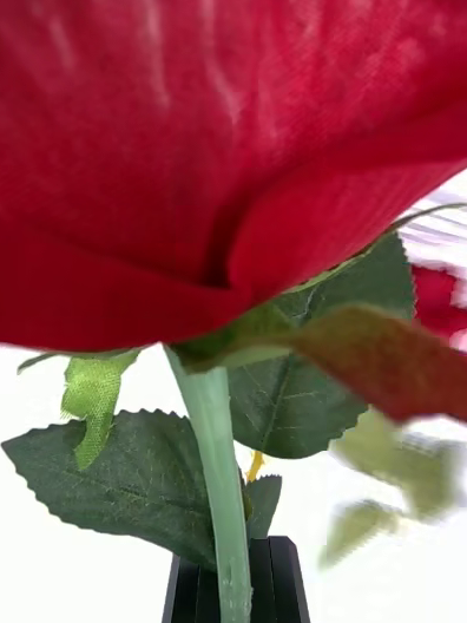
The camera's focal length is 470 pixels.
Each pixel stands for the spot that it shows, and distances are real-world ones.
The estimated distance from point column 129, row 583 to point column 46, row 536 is 0.064 m.
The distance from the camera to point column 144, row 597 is 0.293 m.
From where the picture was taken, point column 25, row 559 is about 0.266 m away.
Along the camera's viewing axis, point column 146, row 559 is 0.285 m out.
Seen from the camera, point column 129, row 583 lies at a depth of 0.286 m.
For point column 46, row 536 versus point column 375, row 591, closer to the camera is point column 46, row 536.
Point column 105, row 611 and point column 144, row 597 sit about 0.025 m from each other.
